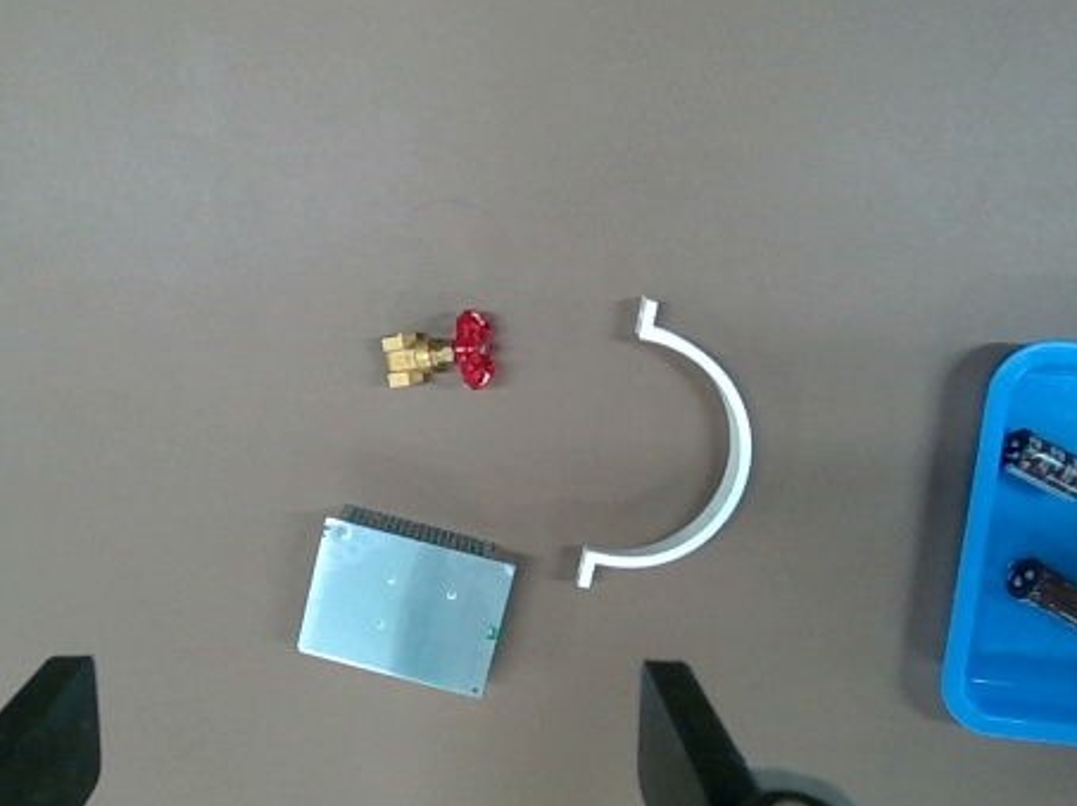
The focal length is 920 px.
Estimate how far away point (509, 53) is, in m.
0.60
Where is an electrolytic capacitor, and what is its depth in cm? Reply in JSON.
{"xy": [1028, 457], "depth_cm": 58.1}
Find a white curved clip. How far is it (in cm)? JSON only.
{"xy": [712, 519], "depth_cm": 60.8}
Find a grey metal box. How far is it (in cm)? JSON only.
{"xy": [410, 595], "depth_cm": 61.6}
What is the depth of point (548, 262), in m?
0.62
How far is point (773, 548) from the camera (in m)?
0.63
